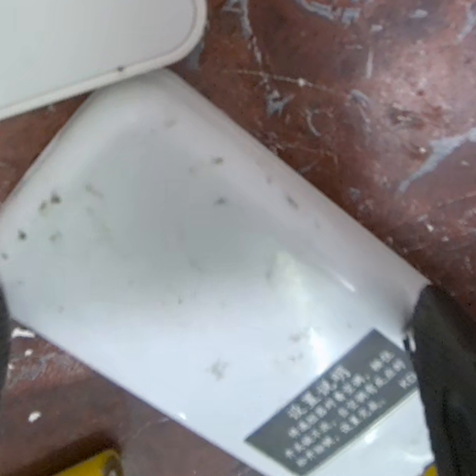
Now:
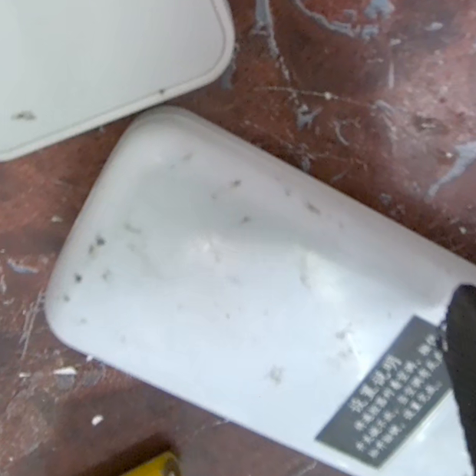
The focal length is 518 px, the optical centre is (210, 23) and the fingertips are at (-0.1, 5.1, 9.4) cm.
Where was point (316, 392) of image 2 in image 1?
[256, 394]
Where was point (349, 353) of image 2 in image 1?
[299, 358]
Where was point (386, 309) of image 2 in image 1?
[346, 319]
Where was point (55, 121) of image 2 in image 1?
out of view
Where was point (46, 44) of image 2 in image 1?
out of view
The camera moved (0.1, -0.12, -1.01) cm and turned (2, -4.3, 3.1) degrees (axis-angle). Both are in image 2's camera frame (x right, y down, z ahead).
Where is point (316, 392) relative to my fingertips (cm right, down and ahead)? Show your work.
Match in image 1: (256, 394)
Lens distortion: small
With the camera's turn undone = (256, 394) rotated by (-2, 4.3, -3.1) degrees = (319, 422)
Disparity in y = 422 - 392 = 30 px
Pixels from centre = 422 - 23 = 399 px
Depth = (focal length * move down - pixels from centre * move ahead) / disparity = (518 * (-0.12) - 399 * (-1.01)) / 30 = (-62.16 - (-402.99)) / 30 = 340.83 / 30 = 11.4 cm
Right of the camera ≈ 2.3 cm
Down from the camera ≈ 7.6 cm
From the fingertips = (right, down, depth) - fingertips = (2.3, 7.6, 11.4) - (-0.1, 5.1, 9.4) = (2.4, 2.5, 2.0) cm
If I closed now, would that point be between the fingertips? no
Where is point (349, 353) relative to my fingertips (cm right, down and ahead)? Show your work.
Match in image 1: (299, 358)
Lens distortion: small
With the camera's turn undone = (299, 358) rotated by (-2, 4.3, -3.1) degrees = (362, 384)
Disparity in y = 384 - 353 = 31 px
Pixels from centre = 384 - 23 = 361 px
Depth = (focal length * move down - pixels from centre * move ahead) / disparity = (518 * (-0.12) - 361 * (-1.01)) / 31 = (-62.16 - (-364.61)) / 31 = 302.45 / 31 = 9.8 cm
Right of the camera ≈ 2.6 cm
Down from the camera ≈ 5.8 cm
From the fingertips = (right, down, depth) - fingertips = (2.6, 5.8, 9.8) - (-0.1, 5.1, 9.4) = (2.7, 0.7, 0.4) cm
If I closed now, would that point be between the fingertips? maybe
